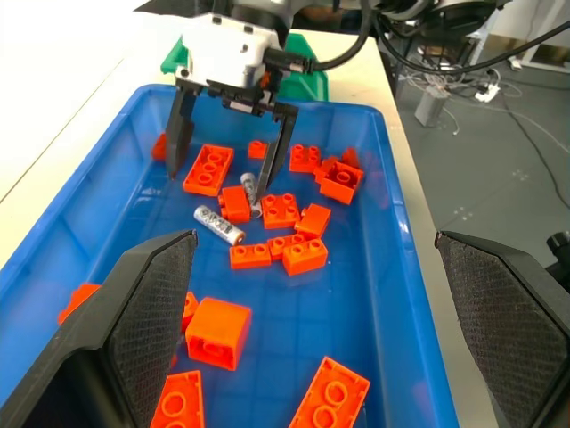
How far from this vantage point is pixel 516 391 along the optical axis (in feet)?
0.216

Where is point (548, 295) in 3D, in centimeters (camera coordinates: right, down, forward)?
(4.8, 1.5, 6.3)

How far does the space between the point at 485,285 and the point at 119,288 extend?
7.7cm

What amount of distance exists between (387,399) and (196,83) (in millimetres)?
231

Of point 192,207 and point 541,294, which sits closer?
point 541,294

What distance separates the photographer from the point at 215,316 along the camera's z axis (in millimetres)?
210

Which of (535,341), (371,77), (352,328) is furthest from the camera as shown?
(371,77)

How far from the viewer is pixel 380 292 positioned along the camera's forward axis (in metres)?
0.231

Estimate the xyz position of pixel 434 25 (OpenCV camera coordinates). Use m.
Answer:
(0.130, -0.167, 0.303)

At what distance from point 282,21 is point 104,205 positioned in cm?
18.6

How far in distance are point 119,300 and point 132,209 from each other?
0.251 m

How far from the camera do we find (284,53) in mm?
220

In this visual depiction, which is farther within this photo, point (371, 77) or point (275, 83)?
point (371, 77)

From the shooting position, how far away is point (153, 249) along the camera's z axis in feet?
0.254

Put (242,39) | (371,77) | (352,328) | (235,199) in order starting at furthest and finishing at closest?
(371,77) > (235,199) > (352,328) > (242,39)

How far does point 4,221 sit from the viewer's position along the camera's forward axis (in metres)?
0.276

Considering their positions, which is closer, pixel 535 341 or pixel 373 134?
pixel 535 341

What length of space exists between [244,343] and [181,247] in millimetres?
150

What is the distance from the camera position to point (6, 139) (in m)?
0.354

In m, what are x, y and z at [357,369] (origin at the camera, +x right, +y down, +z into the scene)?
(0.044, 0.094, 0.214)

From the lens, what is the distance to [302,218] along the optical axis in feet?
0.943

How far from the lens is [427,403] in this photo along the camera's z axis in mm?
152

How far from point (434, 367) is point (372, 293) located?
90 mm
